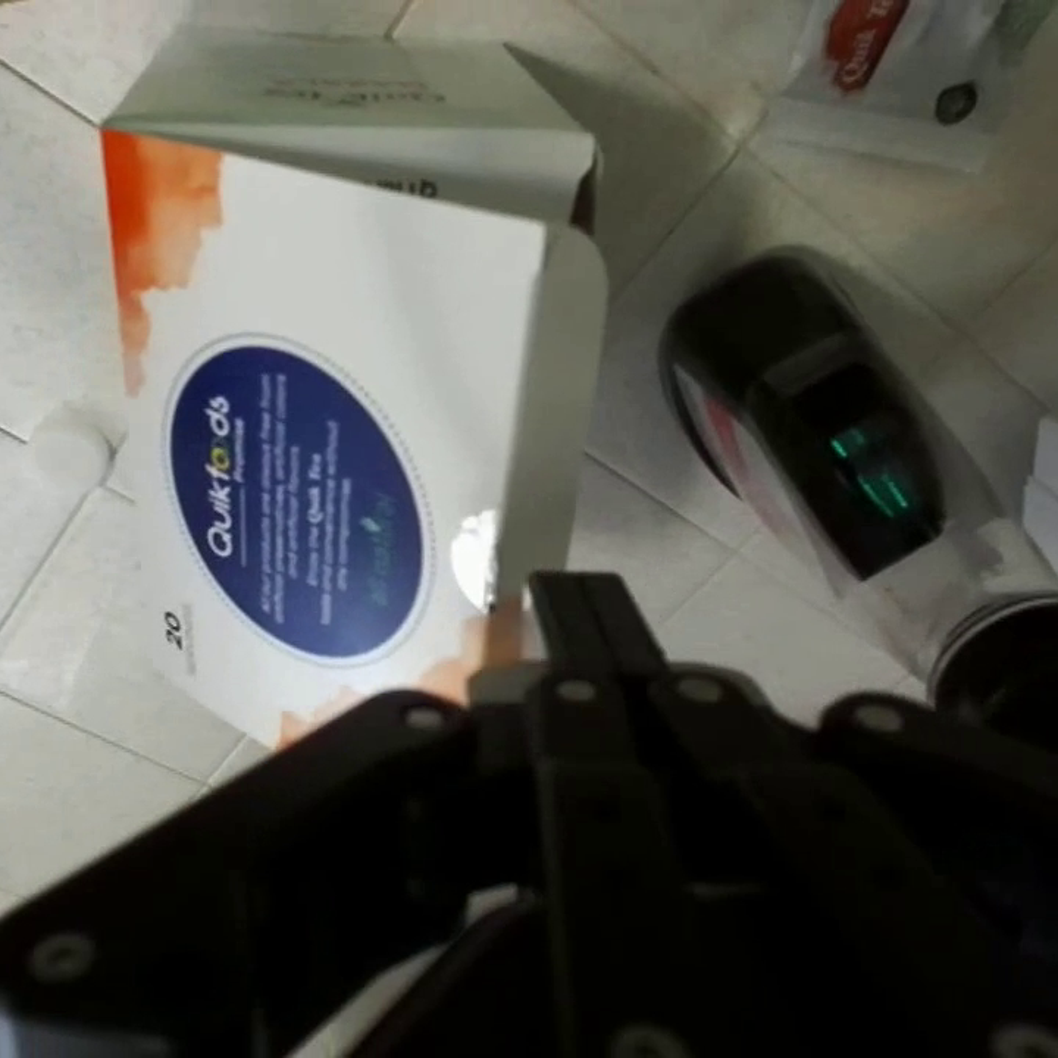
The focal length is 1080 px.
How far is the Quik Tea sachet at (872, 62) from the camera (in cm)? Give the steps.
Actual span ~ 6.7 cm
Opposite edges: (791, 49), (1007, 86)
Span in pixels = sqrt((1007 - 791)**2 + (86 - 49)**2) = 219 px
Distance = focal length * actual span / span in pixels = 1080 * 6.7 / 219 = 33.0 cm
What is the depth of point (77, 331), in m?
0.357
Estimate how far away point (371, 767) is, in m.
0.110
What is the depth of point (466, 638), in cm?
20.8
